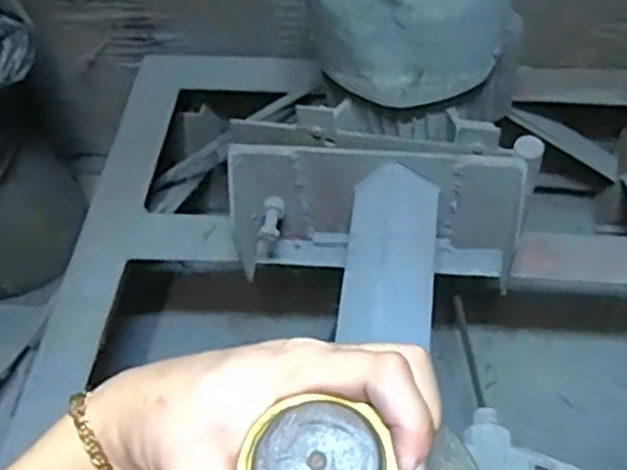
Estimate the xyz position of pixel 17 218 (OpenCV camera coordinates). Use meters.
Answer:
(-0.384, -0.018, 1.003)

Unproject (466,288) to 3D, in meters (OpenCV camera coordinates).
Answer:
(0.216, 0.076, 0.963)

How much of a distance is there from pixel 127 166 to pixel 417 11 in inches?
17.07

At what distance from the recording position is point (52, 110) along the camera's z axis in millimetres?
1106

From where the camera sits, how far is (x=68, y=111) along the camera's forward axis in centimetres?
112.8

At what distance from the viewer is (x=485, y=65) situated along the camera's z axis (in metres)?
0.625

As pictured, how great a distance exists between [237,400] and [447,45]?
418mm

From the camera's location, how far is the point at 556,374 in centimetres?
92.6

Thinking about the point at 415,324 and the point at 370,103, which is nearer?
the point at 415,324

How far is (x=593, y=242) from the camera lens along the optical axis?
755mm

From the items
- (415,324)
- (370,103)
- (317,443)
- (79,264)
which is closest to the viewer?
(317,443)

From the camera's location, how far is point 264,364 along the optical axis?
27.0 centimetres

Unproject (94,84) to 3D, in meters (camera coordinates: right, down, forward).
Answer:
(-0.298, -0.207, 1.055)

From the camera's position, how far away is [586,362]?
3.002ft

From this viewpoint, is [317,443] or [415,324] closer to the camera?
[317,443]

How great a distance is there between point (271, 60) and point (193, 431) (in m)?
0.766

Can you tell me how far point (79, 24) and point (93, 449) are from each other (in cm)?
80.1

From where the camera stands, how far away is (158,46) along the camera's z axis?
962 mm

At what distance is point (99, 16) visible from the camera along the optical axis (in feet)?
3.189

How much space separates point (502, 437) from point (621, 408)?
1.824 feet

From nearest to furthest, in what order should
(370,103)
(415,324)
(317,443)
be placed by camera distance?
(317,443), (415,324), (370,103)

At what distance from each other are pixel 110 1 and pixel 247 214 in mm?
401
